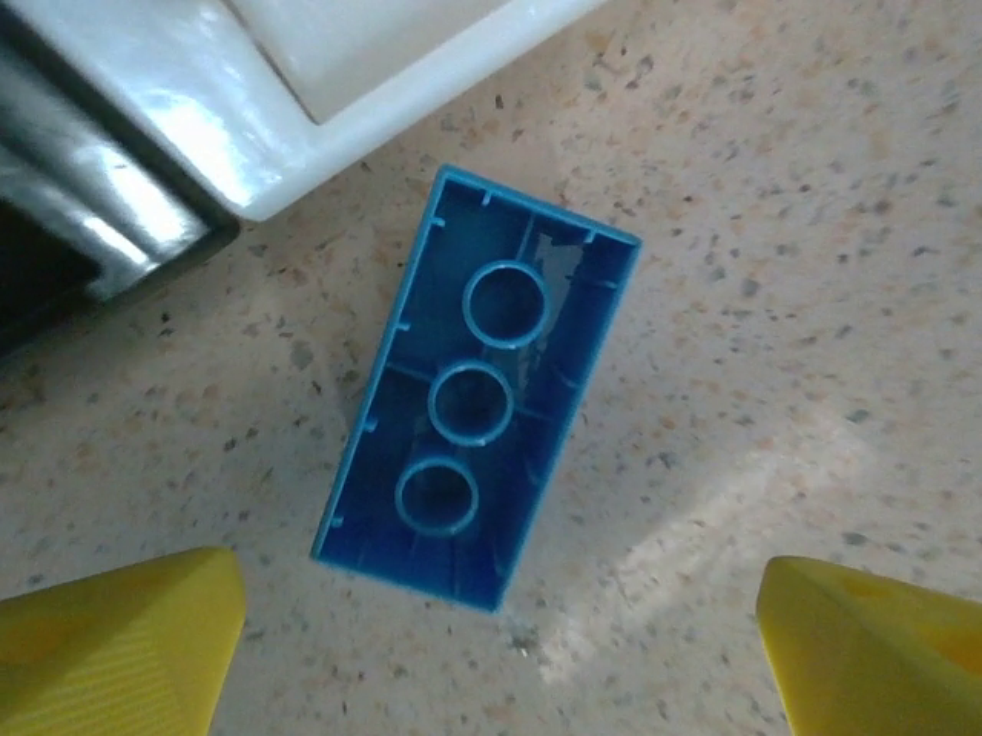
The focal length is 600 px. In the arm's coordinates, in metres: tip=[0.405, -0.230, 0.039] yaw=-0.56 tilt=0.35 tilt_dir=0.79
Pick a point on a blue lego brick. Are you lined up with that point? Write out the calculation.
Blue lego brick: at (513, 282)
Spot straight below the gripper: (498, 580)
Error right in the picture ~ 0.003 m
Error up in the picture ~ 0.047 m
Picture right, in the arm's axes = (cos(yaw), sin(yaw)) = (cos(-0.56), sin(-0.56)) = (0.847, -0.531)
Picture up, in the arm's axes = (-sin(yaw), cos(yaw)) = (0.531, 0.847)
Move = error right * picture right + error up * picture up = 0.003 * (0.847, -0.531) + 0.047 * (0.531, 0.847) = (0.027, 0.038) m
New position = tip + move = (0.405, -0.230) + (0.027, 0.038) = (0.432, -0.192) m
Length of the move = sqrt(0.027**2 + 0.038**2) = 0.047 m
Lined up (within 0.02 m)? 0.047 >= 0.02, so no
